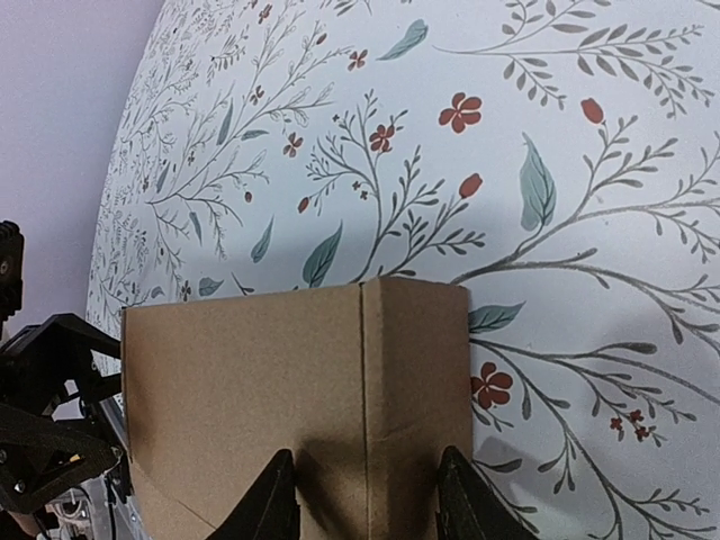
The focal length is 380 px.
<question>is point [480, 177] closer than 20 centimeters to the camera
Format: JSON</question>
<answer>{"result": true}</answer>
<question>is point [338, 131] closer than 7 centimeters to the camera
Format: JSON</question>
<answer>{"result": false}</answer>
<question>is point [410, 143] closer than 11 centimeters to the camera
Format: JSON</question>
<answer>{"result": false}</answer>
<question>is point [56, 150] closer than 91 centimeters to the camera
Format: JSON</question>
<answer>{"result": true}</answer>
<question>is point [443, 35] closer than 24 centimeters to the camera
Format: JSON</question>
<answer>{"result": true}</answer>
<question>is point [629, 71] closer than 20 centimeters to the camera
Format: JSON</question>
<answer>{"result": true}</answer>
